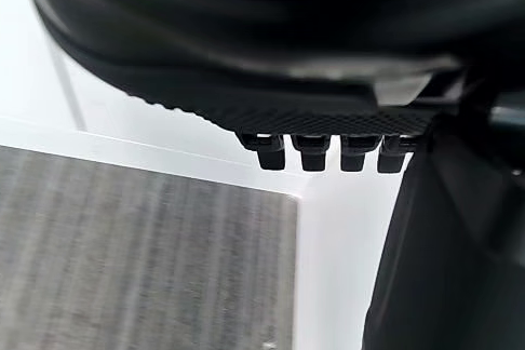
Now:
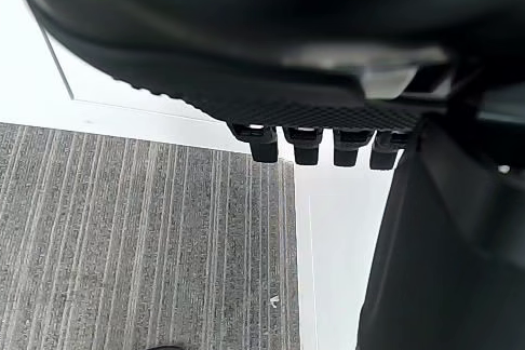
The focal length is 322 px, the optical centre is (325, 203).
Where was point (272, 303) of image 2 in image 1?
[267, 348]
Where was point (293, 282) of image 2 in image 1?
[290, 326]
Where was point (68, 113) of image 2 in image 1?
[74, 141]
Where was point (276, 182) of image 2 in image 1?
[279, 218]
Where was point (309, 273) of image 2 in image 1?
[308, 322]
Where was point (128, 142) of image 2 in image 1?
[132, 171]
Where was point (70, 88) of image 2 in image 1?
[79, 120]
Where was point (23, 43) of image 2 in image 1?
[35, 77]
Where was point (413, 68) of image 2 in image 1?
moved
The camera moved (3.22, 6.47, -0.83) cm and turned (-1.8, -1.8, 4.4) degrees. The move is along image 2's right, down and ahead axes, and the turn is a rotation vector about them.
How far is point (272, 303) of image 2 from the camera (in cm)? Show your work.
In image 1: (267, 348)
Lens distortion: small
Corrected for the turn = (267, 348) rotated by (1.8, 1.8, -4.4) degrees = (289, 339)
Parallax in y = 339 - 303 = 36 px
Pixels from centre = 339 - 203 = 136 px
Depth = (focal length * move down - pixels from centre * move ahead) / parallax = (322 * 6.47 - 136 * (-0.83)) / 36 = (2083.34 - (-112.88)) / 36 = 2196.22 / 36 = 61.0 cm
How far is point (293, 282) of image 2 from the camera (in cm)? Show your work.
In image 1: (290, 326)
Lens distortion: small
Corrected for the turn = (290, 326) rotated by (1.8, 1.8, -4.4) degrees = (310, 316)
Parallax in y = 316 - 282 = 34 px
Pixels from centre = 316 - 203 = 113 px
Depth = (focal length * move down - pixels from centre * move ahead) / parallax = (322 * 6.47 - 113 * (-0.83)) / 34 = (2083.34 - (-93.79)) / 34 = 2177.13 / 34 = 64.0 cm
